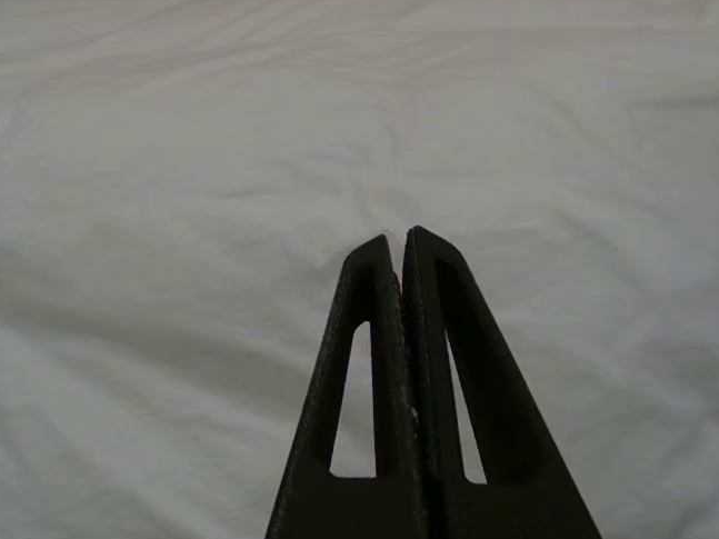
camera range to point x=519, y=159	47.2 cm
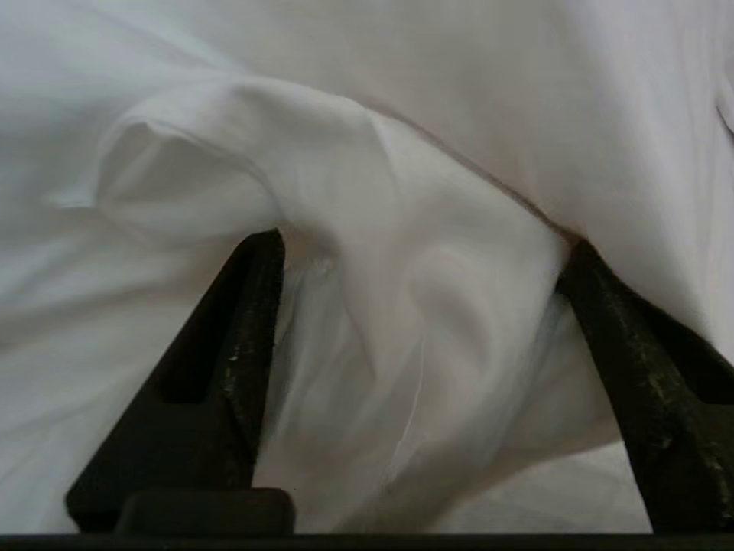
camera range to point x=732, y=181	43.6 cm
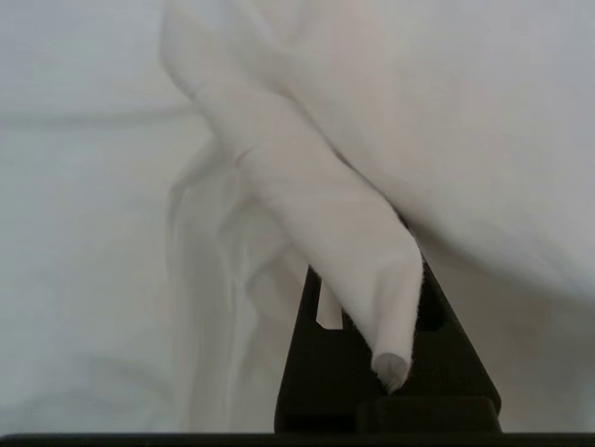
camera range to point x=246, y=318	20.0 cm
